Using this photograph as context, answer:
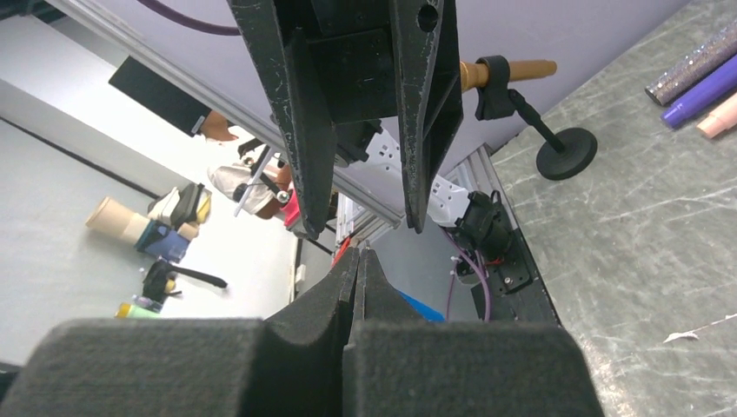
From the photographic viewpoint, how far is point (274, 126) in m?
0.833

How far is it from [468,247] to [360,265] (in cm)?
55.7

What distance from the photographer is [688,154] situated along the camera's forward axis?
1.750 ft

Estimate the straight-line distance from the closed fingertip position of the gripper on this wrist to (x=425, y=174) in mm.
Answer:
41

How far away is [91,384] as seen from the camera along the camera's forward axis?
0.030m

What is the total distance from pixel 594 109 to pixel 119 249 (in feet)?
9.604

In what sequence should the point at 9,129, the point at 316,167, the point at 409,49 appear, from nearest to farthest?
1. the point at 409,49
2. the point at 316,167
3. the point at 9,129

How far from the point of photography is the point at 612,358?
476 mm

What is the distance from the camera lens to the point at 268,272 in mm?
3075

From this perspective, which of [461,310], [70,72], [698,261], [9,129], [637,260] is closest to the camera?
[698,261]

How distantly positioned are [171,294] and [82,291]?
0.499 meters

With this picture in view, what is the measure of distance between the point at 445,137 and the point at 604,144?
0.599m

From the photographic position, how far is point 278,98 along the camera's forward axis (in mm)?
155

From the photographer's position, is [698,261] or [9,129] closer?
[698,261]

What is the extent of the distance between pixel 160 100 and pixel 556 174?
88.3 cm

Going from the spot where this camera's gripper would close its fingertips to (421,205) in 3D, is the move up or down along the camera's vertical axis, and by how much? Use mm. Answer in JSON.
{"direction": "up", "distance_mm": 19}

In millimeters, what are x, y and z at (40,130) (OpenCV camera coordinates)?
(-2415, -548, 2688)

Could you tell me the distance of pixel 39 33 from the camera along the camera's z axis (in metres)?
2.844

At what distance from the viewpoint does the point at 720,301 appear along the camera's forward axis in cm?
42.4

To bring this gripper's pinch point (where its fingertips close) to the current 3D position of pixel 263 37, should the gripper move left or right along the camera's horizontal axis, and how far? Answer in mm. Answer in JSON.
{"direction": "left", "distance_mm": 38}

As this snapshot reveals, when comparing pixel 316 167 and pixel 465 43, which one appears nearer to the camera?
pixel 316 167

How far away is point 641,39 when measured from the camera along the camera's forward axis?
2.432ft

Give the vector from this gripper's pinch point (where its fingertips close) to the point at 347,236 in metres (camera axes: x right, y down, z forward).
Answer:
(-0.084, 0.077, 1.053)

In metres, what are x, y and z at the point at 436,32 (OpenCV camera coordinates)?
(0.023, -0.064, 0.138)

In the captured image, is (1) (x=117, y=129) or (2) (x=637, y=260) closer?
(2) (x=637, y=260)

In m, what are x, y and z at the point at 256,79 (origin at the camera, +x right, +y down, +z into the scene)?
(-0.242, -0.260, 0.768)

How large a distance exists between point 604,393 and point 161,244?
284.8cm
